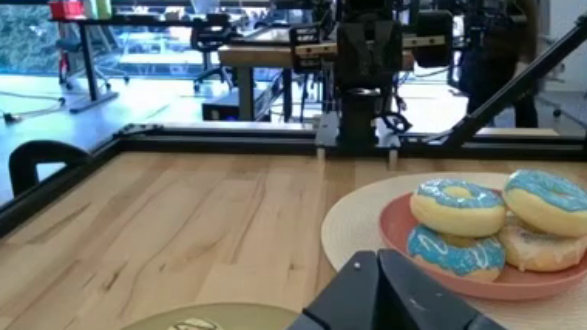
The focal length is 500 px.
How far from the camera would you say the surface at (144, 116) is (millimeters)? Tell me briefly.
The distance from the camera to the surface at (144, 116) is 3962 millimeters.

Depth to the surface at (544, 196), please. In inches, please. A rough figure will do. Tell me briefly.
The range from the camera to the surface at (544, 196) is 16 inches.

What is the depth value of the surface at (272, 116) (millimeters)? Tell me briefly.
In this image, the depth of the surface at (272, 116) is roughly 3037 millimeters.

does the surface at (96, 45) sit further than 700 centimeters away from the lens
no

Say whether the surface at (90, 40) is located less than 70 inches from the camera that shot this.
no

